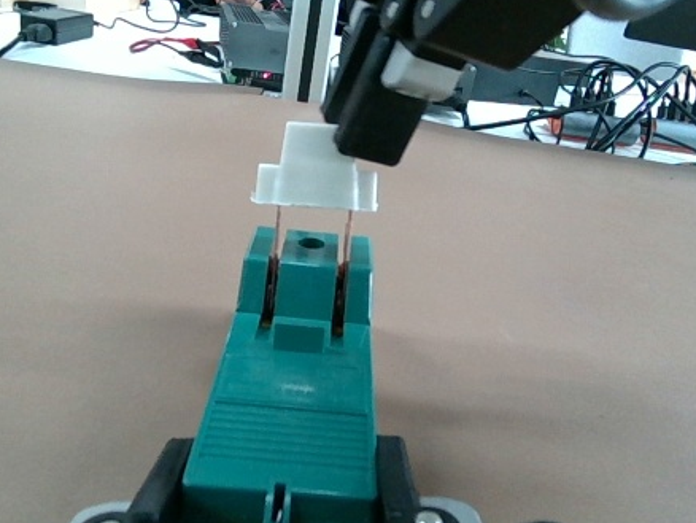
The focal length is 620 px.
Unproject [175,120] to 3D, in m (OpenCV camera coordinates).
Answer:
(-0.135, -0.110, 0.472)

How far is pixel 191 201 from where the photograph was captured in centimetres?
33.4

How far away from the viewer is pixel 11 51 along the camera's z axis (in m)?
0.625

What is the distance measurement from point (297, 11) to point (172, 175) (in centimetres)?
23.4

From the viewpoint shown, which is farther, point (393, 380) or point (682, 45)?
point (682, 45)

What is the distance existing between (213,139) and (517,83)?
1.747 ft

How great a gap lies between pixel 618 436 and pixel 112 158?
12.25 inches

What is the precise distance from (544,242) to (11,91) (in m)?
0.417

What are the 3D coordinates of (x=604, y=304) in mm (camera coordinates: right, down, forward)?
(125, 21, 305)

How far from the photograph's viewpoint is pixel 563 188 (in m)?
0.477

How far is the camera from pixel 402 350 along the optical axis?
0.239 m

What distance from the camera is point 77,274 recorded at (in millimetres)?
246

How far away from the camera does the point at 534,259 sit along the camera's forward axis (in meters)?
0.340

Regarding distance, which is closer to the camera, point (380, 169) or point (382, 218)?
point (382, 218)

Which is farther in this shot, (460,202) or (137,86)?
(137,86)

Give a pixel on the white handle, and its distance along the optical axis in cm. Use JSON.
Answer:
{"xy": [315, 166], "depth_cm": 19.6}

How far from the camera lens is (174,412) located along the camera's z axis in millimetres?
186

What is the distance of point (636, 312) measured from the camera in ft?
0.997
